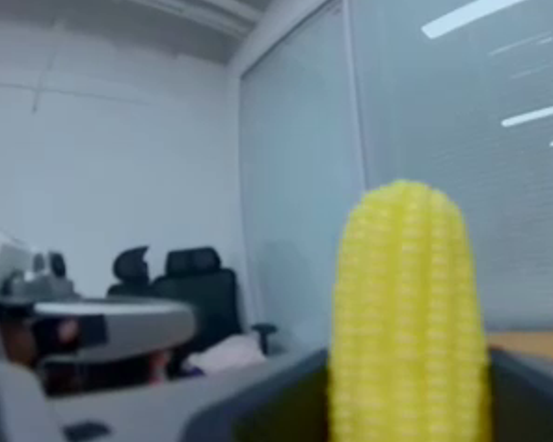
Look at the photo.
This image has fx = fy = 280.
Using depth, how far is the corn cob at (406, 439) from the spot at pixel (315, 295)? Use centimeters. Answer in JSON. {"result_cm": 139.1}
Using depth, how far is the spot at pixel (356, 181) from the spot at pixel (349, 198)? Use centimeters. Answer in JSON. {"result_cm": 8.2}
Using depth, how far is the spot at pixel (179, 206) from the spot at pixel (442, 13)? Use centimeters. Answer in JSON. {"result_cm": 185.0}
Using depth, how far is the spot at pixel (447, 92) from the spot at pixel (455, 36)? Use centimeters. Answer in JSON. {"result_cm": 21.6}
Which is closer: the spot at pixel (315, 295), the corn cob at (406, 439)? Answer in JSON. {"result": "corn cob at (406, 439)"}
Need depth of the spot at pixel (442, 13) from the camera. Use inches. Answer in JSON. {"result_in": 29.9}
